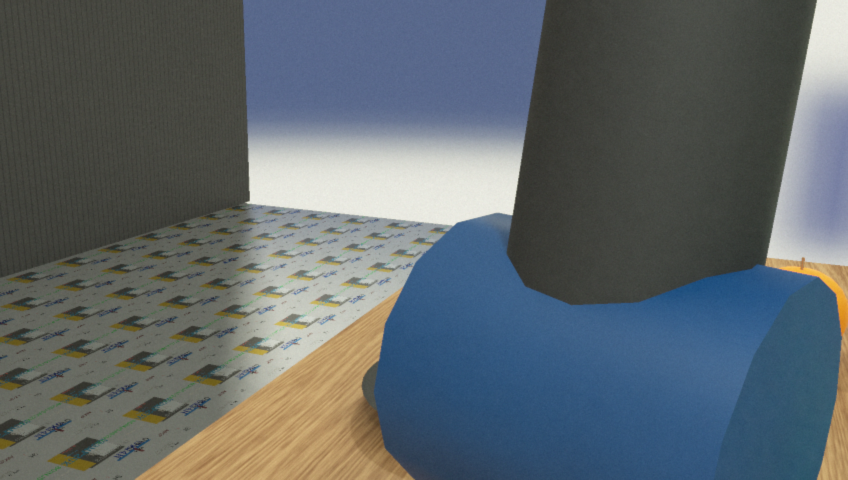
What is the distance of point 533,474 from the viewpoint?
0.625 feet

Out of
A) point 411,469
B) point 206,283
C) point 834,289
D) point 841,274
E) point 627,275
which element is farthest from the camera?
point 206,283

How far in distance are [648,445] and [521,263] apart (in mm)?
58

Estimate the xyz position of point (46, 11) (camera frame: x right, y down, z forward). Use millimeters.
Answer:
(-1884, -1140, 3949)

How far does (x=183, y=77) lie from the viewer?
4.948 meters

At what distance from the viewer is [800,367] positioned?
193 millimetres

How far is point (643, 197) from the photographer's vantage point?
18.6cm

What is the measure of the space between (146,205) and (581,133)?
4.890 meters

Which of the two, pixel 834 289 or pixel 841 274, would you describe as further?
pixel 841 274

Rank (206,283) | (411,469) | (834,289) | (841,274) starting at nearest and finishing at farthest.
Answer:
1. (411,469)
2. (834,289)
3. (841,274)
4. (206,283)

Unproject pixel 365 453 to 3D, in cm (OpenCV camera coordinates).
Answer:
(-3.6, 13.2, 48.8)

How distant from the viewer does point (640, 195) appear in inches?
7.33

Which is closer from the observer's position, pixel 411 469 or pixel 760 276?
pixel 760 276

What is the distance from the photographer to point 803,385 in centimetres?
19.8

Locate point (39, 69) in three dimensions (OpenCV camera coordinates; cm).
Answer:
(-191.9, -85.1, 394.9)

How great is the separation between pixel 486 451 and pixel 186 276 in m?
3.951

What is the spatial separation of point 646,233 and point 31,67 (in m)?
4.302

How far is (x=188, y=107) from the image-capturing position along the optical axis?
502.4cm

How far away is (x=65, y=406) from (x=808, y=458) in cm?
271.4

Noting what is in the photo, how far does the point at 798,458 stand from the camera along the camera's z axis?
0.207m

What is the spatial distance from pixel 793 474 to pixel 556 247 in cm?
8.7

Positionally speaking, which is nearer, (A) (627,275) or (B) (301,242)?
(A) (627,275)

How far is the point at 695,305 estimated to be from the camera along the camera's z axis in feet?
0.595
